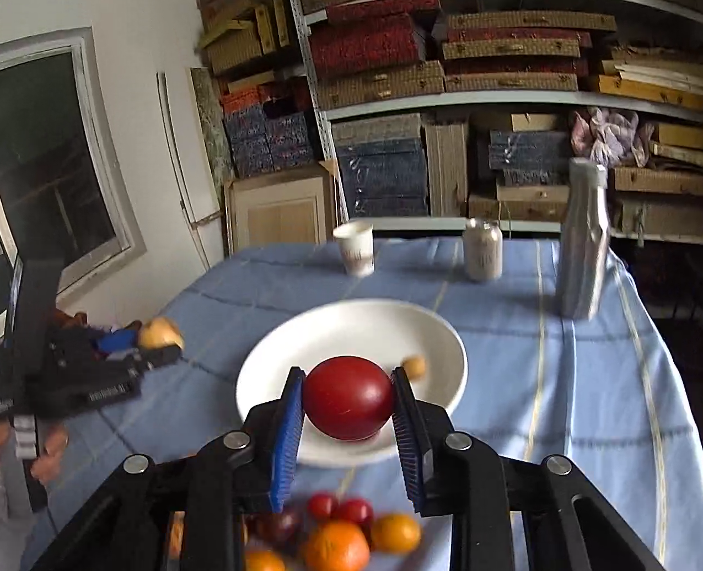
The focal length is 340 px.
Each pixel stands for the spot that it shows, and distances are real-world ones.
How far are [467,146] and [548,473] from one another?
144.5cm

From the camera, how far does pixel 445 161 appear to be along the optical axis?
130.5 centimetres

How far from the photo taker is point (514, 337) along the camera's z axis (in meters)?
0.395

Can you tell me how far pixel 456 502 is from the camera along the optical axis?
0.067 metres

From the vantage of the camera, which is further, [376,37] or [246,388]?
[376,37]

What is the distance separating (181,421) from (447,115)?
1.478 meters

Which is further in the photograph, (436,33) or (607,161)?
(436,33)

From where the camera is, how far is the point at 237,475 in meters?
0.071

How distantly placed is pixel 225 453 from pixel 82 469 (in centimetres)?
43.2

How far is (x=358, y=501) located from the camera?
0.753 ft

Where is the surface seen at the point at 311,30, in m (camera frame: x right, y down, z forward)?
(-0.176, -1.137, 1.190)

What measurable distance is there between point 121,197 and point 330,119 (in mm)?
1015

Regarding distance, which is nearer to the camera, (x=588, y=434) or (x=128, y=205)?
(x=588, y=434)

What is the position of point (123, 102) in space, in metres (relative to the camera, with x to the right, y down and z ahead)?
(-1.030, -0.835, 1.115)

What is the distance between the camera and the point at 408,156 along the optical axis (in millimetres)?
1342

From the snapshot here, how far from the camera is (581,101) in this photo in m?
0.911

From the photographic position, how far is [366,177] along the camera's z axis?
1.457 meters

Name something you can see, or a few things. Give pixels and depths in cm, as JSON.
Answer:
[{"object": "red fruit", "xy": [348, 397], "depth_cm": 10.9}]
